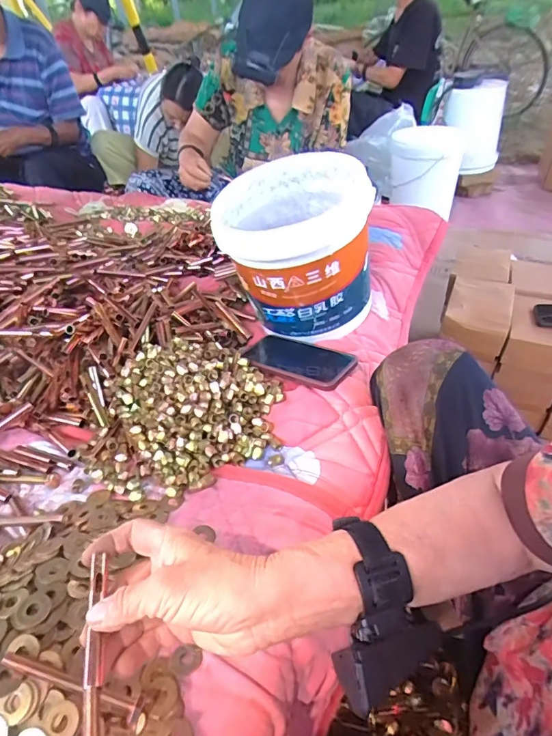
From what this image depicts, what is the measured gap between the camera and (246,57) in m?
1.075

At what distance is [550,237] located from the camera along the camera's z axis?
211.4 cm

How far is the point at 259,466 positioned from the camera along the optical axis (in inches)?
19.44

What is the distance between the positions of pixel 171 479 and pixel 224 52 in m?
1.335

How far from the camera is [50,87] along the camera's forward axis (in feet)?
5.739

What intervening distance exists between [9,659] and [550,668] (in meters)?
0.373

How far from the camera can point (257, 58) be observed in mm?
1072

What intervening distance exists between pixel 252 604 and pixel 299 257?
0.388 m

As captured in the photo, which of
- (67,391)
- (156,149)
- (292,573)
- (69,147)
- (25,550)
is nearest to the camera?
(292,573)

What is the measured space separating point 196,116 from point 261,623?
1489 mm

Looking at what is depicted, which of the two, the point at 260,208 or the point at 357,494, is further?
the point at 260,208

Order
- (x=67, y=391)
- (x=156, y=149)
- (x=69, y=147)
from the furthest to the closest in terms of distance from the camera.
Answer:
1. (x=156, y=149)
2. (x=69, y=147)
3. (x=67, y=391)

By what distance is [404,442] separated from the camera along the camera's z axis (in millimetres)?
476

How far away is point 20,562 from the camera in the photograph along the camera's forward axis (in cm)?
39.7

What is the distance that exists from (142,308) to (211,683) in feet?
1.646

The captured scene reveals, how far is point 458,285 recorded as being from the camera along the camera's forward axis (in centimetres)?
105.8

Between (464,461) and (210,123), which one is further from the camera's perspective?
(210,123)

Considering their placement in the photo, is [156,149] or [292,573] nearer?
[292,573]

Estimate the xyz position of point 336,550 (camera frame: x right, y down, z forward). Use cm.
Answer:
(4.0, 12.2, 29.0)

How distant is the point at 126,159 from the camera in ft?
7.111

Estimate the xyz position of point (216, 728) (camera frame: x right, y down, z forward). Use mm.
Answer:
(-42, 253, 306)

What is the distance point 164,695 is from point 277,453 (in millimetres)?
250

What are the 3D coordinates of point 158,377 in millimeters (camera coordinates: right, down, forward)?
(-147, 12, 546)
